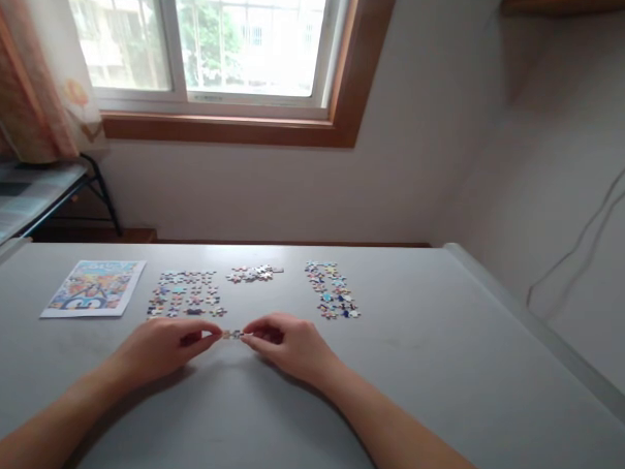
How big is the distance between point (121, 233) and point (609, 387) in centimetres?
150.9

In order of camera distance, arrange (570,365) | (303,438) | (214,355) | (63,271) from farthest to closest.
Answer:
1. (63,271)
2. (570,365)
3. (214,355)
4. (303,438)

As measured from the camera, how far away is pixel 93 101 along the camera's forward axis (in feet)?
3.359

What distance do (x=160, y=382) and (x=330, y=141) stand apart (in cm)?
119.4

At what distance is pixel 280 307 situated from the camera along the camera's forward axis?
46.1 centimetres

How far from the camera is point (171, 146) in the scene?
119.6 centimetres

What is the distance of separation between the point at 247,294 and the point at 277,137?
977mm

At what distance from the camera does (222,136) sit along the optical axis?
122.4cm

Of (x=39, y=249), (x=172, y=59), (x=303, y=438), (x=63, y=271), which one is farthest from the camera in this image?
(x=172, y=59)

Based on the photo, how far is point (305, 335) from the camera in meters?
0.336

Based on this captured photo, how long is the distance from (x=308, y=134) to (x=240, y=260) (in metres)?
0.894

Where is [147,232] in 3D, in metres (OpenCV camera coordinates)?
(-0.732, -0.011, 1.389)

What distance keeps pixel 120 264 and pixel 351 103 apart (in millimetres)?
1027

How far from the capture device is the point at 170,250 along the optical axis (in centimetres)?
56.5

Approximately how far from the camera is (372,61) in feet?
3.649

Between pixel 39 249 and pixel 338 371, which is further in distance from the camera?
pixel 39 249

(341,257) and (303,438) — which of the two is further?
(341,257)

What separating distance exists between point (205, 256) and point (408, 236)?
1204mm

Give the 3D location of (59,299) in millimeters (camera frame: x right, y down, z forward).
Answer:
(-359, 122, 416)

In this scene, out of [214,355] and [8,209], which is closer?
[214,355]

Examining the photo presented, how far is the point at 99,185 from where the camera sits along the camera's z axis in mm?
1137

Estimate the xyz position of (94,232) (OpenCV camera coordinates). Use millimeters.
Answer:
(-859, -11, 1205)

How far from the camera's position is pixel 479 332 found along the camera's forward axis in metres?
0.463
